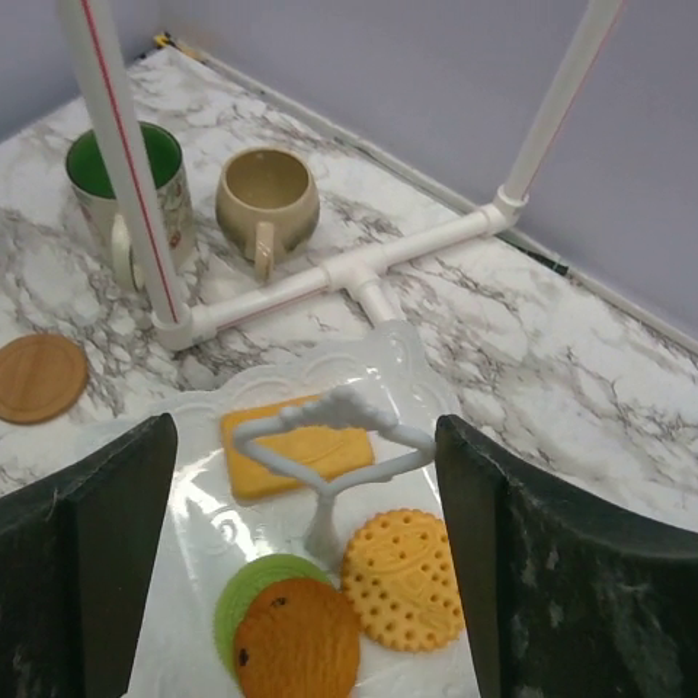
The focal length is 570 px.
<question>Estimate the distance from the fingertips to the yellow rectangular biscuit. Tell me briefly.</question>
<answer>About 3.0 in straight-line.</answer>
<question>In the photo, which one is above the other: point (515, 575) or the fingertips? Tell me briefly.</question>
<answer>The fingertips appear above point (515, 575) in the photo.</answer>
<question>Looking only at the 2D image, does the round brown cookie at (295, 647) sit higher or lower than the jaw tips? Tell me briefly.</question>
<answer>In the 2D image, the round brown cookie at (295, 647) appears lower than the jaw tips.</answer>
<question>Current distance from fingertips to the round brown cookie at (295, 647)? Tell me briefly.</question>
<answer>That's about 3.3 in.</answer>
